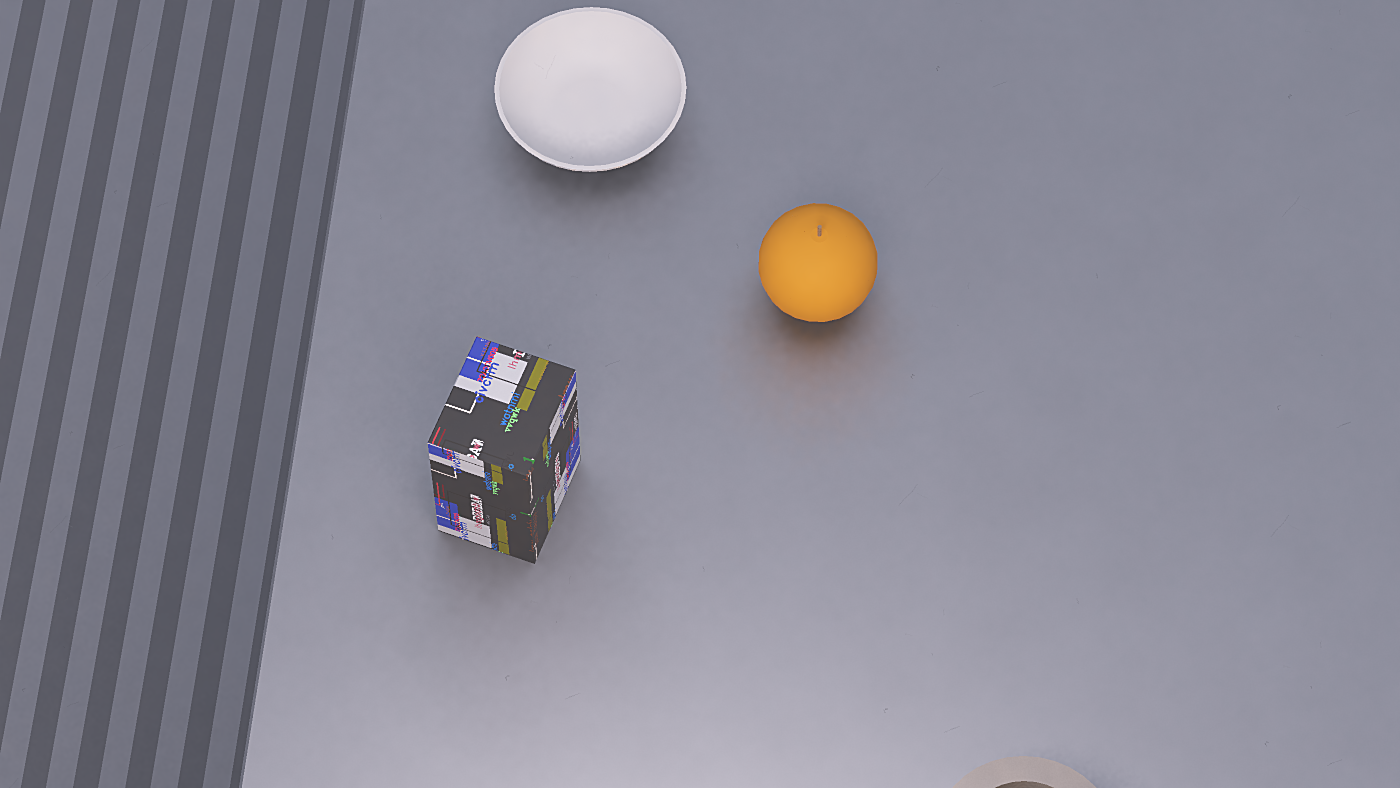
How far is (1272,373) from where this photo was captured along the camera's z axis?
268.2 cm

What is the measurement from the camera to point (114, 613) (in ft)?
10.862

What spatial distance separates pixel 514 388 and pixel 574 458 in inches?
4.15

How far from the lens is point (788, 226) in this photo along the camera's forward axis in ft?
8.720

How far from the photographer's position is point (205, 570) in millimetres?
3328

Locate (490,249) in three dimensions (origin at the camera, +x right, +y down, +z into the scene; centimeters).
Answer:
(-13.3, -9.2, 272.4)

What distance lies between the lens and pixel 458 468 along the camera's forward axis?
2541 millimetres

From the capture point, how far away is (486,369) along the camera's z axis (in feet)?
8.359

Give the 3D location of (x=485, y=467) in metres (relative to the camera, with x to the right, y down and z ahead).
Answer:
(-0.126, 0.043, 2.526)

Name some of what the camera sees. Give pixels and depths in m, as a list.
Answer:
- box [505,449]: 2.523 m

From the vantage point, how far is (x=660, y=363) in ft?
8.810

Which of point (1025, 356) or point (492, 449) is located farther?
point (1025, 356)

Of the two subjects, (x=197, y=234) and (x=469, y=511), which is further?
(x=197, y=234)

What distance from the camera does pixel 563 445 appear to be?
8.487ft

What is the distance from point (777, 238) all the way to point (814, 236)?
0.024 metres

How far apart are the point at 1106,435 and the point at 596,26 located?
16.87 inches

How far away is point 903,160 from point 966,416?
0.619ft
